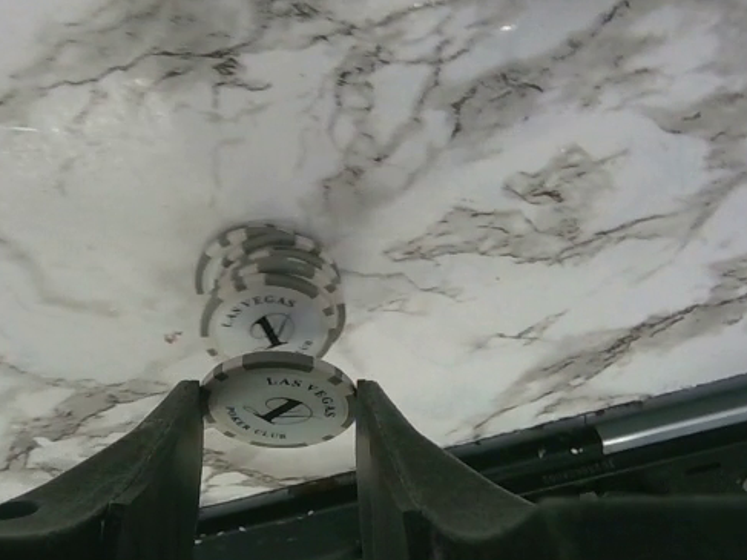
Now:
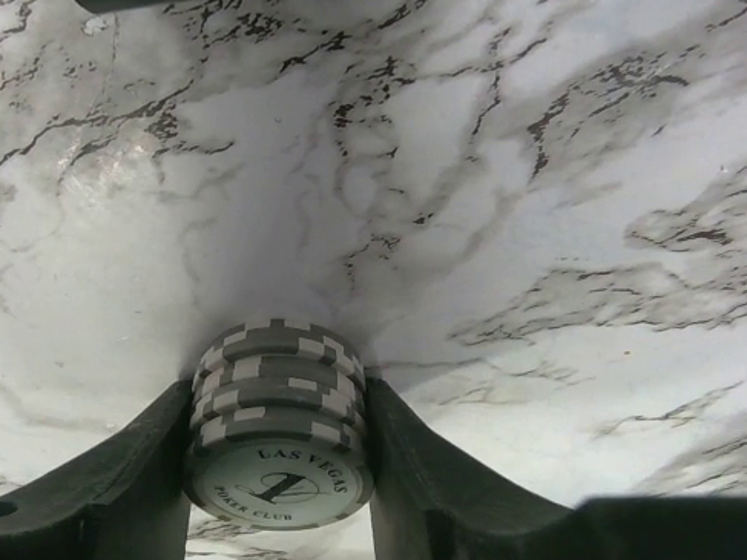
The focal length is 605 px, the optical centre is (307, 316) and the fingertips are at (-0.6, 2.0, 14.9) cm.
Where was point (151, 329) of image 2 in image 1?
[171, 222]
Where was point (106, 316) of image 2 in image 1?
[140, 208]
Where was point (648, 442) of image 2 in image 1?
[506, 358]
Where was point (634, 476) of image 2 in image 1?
[495, 389]
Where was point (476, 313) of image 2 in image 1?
[403, 235]
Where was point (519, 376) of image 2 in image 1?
[426, 291]
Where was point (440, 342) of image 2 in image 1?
[377, 257]
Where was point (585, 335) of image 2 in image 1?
[472, 261]
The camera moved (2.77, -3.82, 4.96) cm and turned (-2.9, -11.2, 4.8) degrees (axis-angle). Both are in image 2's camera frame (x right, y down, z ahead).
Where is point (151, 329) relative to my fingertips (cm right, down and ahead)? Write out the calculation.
Match in image 1: (171, 222)
Lens distortion: small
Without the rotation = (171, 222) rotated by (2.9, 11.2, -4.8) degrees = (282, 200)
Shift in x = 282 − 151 = 131 px
Pixels from centre = 282 − 307 = -25 px
Depth = (focal length × move right − pixels from centre × move ahead) / shift = (605 × 2.77 − (-25) × 4.96) / 131 = (1675.85 − (-124)) / 131 = 1799.85 / 131 = 13.7 cm
Right of the camera = (x − centre x) × depth / focal length = (151 − 307) × 13.7 / 605 = -3.5 cm
Down from the camera = (y − centre y) × depth / focal length = (329 − 316) × 13.7 / 605 = 0.3 cm
From the fingertips = (right, down, depth) − fingertips = (-3.5, 0.3, 13.7) − (-0.6, 2.0, 14.9) = (-2.9, -1.7, -1.2) cm
Between the fingers? no
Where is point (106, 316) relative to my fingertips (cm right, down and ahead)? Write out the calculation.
Match in image 1: (140, 208)
Lens distortion: small
Without the rotation = (140, 208) rotated by (2.9, 11.2, -4.8) degrees = (252, 190)
Shift in x = 252 − 106 = 146 px
Pixels from centre = 252 − 307 = -55 px
Depth = (focal length × move right − pixels from centre × move ahead) / shift = (605 × 2.77 − (-55) × 4.96) / 146 = (1675.85 − (-272.8)) / 146 = 1948.65 / 146 = 13.3 cm
Right of the camera = (x − centre x) × depth / focal length = (106 − 307) × 13.3 / 605 = -4.4 cm
Down from the camera = (y − centre y) × depth / focal length = (316 − 316) × 13.3 / 605 = 0.0 cm
From the fingertips = (right, down, depth) − fingertips = (-4.4, 0.0, 13.3) − (-0.6, 2.0, 14.9) = (-3.8, -2.0, -1.6) cm
Between the fingers? no
